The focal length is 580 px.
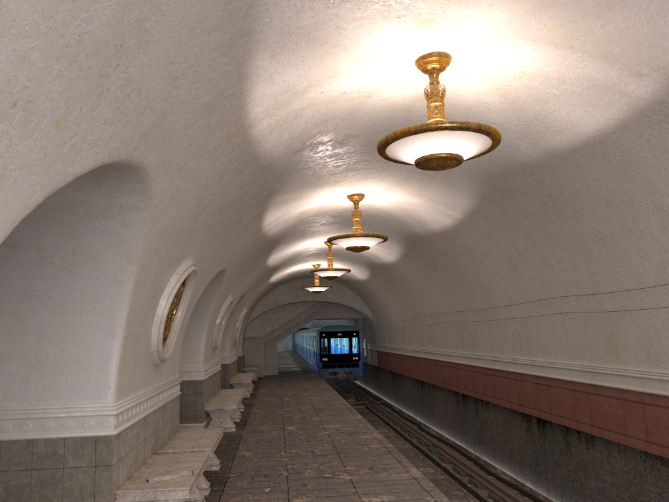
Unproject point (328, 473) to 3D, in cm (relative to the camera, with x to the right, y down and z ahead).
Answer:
(-8, 282, 733)

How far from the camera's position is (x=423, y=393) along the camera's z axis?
56.8 feet

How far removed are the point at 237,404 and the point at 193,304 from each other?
3.41 m

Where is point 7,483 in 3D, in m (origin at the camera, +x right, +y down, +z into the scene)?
(-2.65, 1.88, 4.70)

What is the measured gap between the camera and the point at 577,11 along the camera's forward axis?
13.2ft

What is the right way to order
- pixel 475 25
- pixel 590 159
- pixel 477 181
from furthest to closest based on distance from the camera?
1. pixel 477 181
2. pixel 590 159
3. pixel 475 25

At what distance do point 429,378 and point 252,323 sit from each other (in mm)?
10093

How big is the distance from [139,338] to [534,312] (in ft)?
20.6

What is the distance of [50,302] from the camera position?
4801mm

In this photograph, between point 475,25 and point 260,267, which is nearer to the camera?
point 475,25

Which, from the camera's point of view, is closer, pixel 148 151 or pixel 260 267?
pixel 148 151

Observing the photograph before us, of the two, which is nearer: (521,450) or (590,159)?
(590,159)

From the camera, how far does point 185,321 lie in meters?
8.08

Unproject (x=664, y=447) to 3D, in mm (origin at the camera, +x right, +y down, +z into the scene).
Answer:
(3628, 2157, 6365)

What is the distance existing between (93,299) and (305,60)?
8.56 feet

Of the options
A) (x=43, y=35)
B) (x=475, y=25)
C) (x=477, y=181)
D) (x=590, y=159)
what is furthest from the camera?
(x=477, y=181)

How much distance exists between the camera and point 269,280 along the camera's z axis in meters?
18.5

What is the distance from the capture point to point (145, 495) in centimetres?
485

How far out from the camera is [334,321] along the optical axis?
128ft

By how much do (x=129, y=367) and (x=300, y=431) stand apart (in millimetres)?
5814

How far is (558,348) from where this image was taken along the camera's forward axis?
8.66m

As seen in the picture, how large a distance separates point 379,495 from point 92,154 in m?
4.88

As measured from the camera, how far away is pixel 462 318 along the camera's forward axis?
12.8 meters
